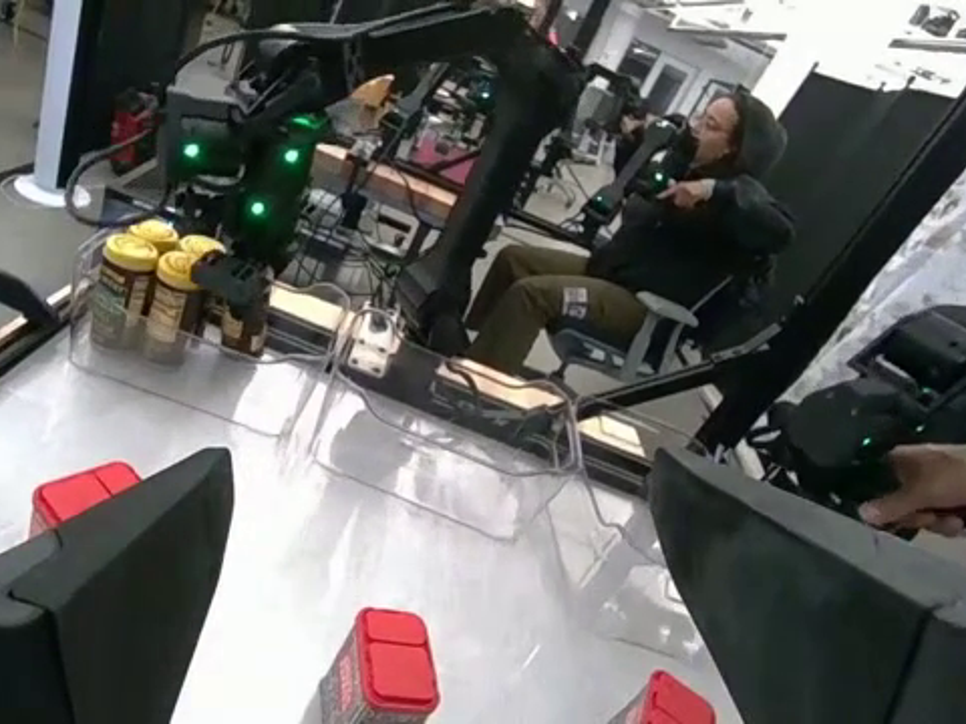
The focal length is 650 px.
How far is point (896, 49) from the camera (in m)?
3.610
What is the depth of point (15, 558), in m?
0.066
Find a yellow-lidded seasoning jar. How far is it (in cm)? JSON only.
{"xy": [123, 290], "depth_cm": 62.2}
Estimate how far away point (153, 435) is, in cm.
58.5
